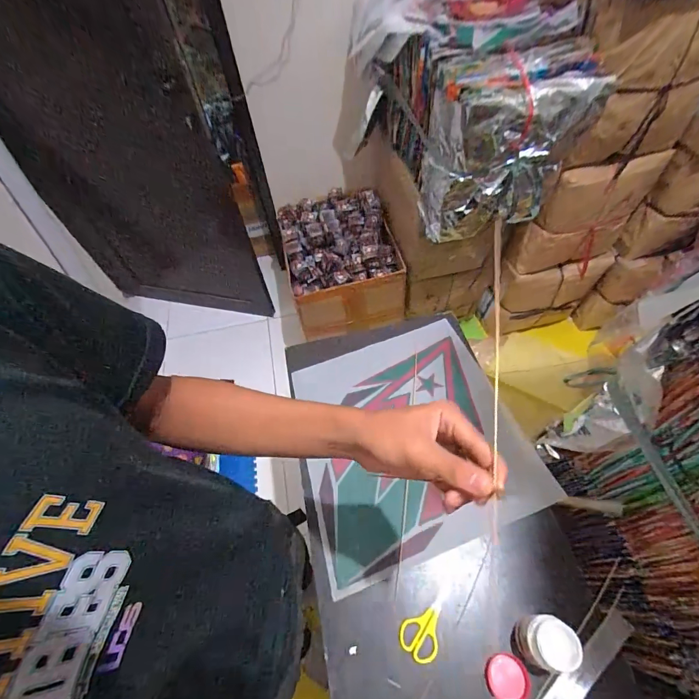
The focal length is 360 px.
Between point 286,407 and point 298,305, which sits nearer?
point 286,407

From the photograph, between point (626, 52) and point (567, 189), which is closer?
point (626, 52)

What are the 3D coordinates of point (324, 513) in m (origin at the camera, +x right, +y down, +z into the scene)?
(-0.043, 0.278, 0.615)

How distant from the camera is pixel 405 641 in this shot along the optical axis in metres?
0.511

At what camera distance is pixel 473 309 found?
5.542 ft

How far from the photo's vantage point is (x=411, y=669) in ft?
1.620

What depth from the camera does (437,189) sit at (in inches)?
39.37

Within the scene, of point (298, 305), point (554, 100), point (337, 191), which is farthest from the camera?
point (337, 191)

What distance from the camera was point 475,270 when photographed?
139.8 centimetres

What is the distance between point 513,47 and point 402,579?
111.1 centimetres

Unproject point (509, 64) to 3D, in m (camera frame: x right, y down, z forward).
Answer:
(0.360, -0.640, 0.815)

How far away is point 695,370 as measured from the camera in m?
0.415

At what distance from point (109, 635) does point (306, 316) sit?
1.253 m

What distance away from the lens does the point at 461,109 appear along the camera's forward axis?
0.806m

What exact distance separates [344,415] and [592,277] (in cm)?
157.9

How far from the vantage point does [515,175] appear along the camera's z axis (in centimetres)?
94.2

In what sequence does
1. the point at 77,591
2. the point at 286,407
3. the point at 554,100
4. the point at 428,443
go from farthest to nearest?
the point at 554,100, the point at 286,407, the point at 428,443, the point at 77,591

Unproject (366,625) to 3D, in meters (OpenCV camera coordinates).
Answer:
(0.024, 0.404, 0.530)

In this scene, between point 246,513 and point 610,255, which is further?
point 610,255

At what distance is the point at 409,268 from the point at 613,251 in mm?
792

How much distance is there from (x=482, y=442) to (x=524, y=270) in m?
1.284

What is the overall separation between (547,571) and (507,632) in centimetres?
10.6

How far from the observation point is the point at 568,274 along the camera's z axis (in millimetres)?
1413
